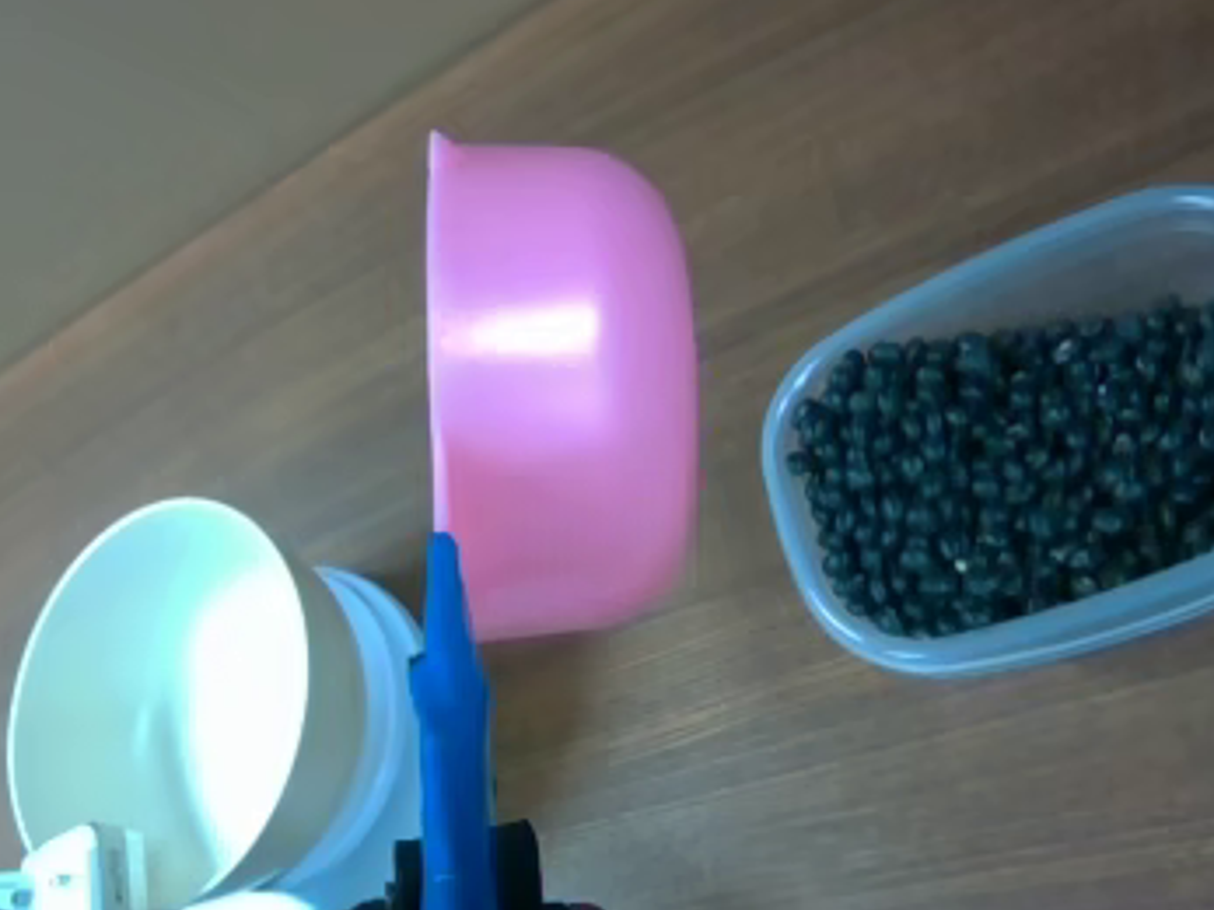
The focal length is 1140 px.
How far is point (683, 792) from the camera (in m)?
0.428
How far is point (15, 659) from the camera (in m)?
0.667
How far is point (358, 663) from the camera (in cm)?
45.4
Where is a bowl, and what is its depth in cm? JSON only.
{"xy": [1201, 243], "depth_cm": 32.5}
